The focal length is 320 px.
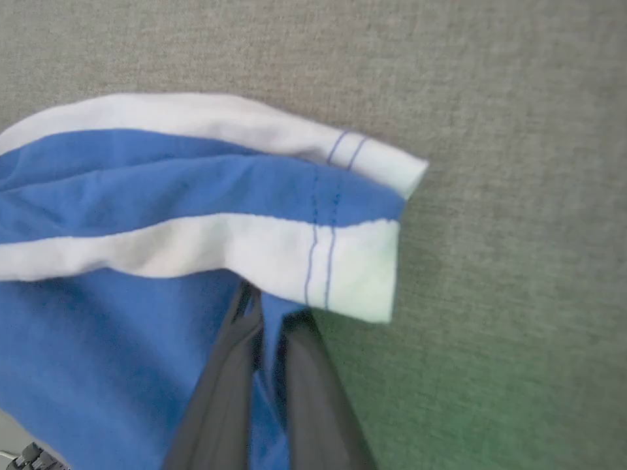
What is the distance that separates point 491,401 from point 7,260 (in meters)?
0.146

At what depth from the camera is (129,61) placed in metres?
0.114

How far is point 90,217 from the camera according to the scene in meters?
0.083

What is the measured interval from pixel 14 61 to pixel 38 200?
102mm

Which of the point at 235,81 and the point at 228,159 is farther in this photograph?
the point at 235,81

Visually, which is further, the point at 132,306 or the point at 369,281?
the point at 132,306

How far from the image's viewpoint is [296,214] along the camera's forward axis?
0.076 m

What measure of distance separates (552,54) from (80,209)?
0.130 metres

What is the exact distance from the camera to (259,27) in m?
0.102

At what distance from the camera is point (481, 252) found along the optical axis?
3.43 inches

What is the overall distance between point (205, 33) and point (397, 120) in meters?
0.073

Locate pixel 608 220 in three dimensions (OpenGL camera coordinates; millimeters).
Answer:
(68, 3, -81)

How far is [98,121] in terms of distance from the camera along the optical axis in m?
0.103

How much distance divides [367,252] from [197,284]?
50 millimetres

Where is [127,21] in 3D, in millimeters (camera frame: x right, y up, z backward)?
(-73, 85, -116)

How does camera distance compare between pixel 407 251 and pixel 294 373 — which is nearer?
pixel 294 373

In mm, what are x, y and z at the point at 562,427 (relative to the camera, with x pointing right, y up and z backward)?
(61, -47, -84)

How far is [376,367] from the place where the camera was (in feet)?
0.310

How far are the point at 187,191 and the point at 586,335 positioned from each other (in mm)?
103

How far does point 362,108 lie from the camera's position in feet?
0.310

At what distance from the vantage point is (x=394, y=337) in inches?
3.65
